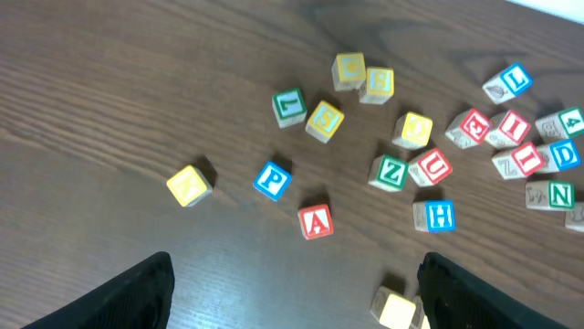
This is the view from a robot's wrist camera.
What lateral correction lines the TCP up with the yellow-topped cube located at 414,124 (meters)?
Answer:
0.131 right
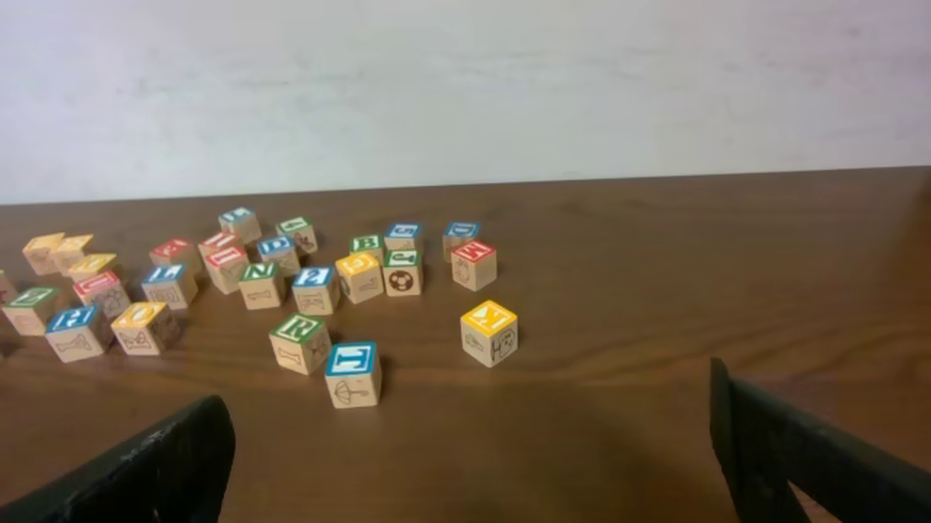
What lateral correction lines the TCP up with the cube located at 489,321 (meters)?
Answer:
0.019 right
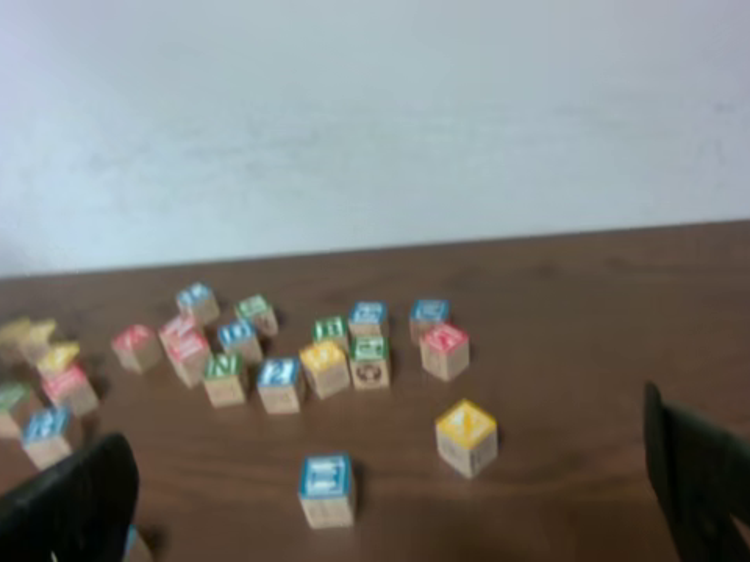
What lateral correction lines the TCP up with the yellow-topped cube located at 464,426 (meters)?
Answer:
0.059 right
